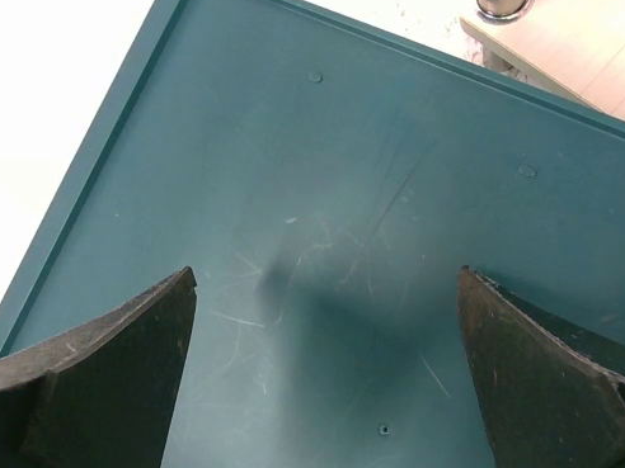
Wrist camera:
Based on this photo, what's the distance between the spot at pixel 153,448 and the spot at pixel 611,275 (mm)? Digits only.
128
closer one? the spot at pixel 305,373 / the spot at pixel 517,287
spot at pixel 517,287
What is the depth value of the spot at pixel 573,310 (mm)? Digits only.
139
